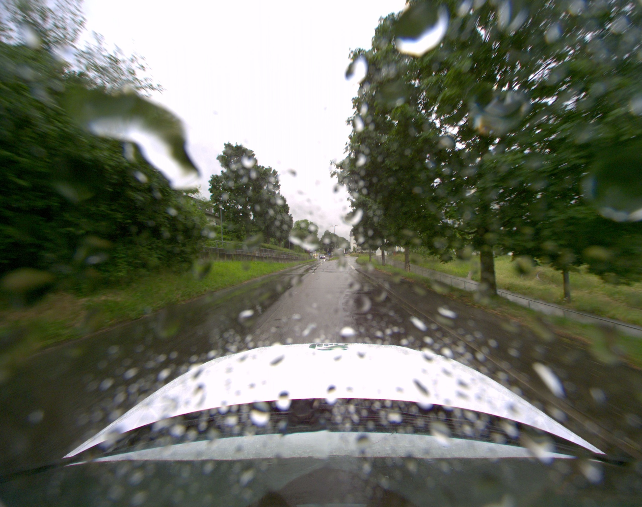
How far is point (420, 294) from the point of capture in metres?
7.87

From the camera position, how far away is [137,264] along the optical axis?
7.90 m

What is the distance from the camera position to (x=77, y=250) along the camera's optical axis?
623 cm

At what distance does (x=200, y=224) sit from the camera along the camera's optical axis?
10246 mm

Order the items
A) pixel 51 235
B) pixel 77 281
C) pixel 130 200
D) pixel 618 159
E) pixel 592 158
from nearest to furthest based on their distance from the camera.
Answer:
pixel 618 159, pixel 592 158, pixel 51 235, pixel 77 281, pixel 130 200

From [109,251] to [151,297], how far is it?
1771mm

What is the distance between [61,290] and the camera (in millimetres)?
5716

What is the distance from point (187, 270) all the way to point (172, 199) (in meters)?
4.33

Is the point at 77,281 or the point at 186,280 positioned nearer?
the point at 77,281

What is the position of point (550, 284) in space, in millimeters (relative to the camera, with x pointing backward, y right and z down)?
(-18545, 17380, 2464)

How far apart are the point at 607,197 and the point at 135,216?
1209cm

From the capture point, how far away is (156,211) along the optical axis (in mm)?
8314

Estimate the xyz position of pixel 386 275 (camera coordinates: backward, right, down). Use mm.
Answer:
(-13492, 3428, 1298)

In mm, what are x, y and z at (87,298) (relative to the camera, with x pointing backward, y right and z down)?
(-5853, -5798, 1121)

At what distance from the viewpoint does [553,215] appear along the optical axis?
14.5 feet

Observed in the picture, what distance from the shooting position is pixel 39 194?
4.88m

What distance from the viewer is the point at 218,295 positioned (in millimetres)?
10303

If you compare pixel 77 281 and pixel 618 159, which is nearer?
pixel 618 159

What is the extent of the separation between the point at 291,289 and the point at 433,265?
101ft

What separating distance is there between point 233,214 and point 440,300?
23.8 meters

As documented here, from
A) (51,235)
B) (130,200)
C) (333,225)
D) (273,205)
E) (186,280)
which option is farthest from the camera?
(333,225)

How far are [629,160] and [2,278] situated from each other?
11.8 meters

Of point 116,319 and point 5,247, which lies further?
point 116,319
